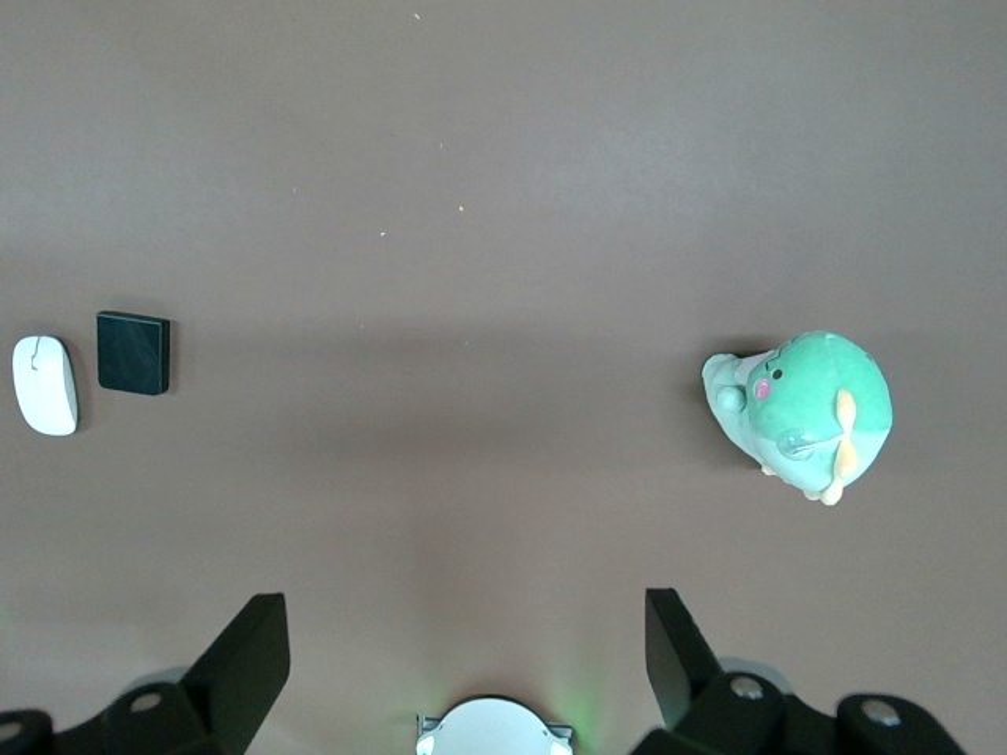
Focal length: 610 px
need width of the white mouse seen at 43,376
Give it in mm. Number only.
65
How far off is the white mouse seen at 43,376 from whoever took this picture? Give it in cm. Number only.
65.5
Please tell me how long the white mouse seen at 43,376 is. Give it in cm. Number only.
11.2
